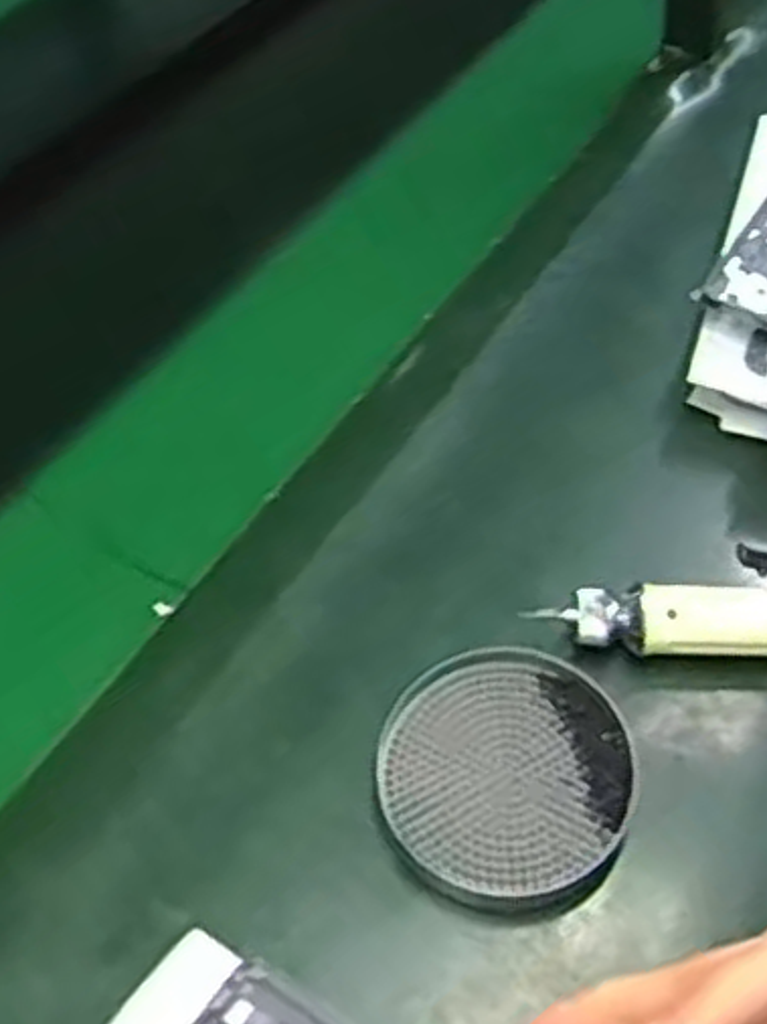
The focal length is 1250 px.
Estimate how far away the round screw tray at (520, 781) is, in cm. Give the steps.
Endpoints: (504, 647), (504, 916)
Physical size ~ 12.2 cm
Size in the image = 916 - 647 = 269 px
Distance = focal length * physical size / size in the image = 1250 * 12.2 / 269 = 56.7 cm
